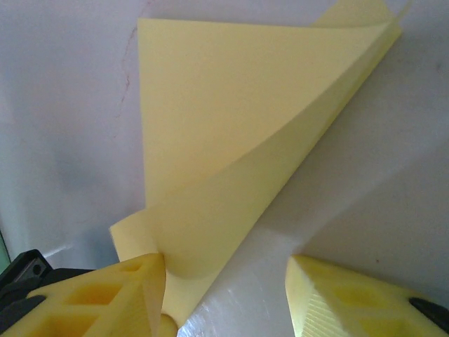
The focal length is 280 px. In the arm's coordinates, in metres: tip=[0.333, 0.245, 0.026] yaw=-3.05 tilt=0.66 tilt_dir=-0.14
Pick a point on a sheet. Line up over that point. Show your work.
Sheet: at (224, 126)
Spot straight below the gripper: (246, 249)
Error right in the picture ≈ -0.010 m
Error up in the picture ≈ 0.046 m
Picture right, in the arm's axes = (cos(yaw), sin(yaw)) = (cos(-3.05), sin(-3.05)) = (-0.996, -0.091)
Picture up, in the arm's axes = (-sin(yaw), cos(yaw)) = (0.091, -0.996)
Move = error right × picture right + error up × picture up = -0.010 × (-0.996, -0.091) + 0.046 × (0.091, -0.996) = (0.014, -0.045) m
New position = tip + move = (0.333, 0.245) + (0.014, -0.045) = (0.347, 0.200) m
Length of the move = √(0.014² + (-0.045)²) = 0.047 m
Lined up to begin with (within 0.02 m)? 0.047 ≥ 0.02, so no
